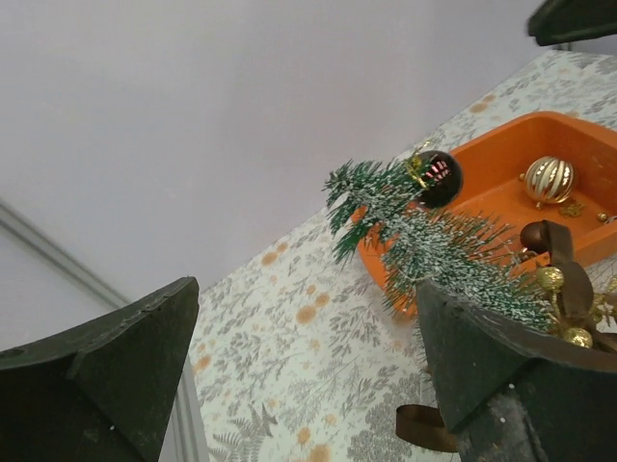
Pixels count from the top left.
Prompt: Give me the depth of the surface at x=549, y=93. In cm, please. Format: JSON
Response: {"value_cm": 81.1}

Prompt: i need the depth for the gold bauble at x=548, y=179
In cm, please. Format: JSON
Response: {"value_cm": 57.4}

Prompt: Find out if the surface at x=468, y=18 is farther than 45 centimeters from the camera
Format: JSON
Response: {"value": true}

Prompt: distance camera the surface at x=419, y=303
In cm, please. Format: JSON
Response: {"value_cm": 14.2}

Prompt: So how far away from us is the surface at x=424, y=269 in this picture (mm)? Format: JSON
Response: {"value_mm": 211}

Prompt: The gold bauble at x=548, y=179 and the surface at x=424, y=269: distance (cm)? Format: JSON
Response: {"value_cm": 48.4}

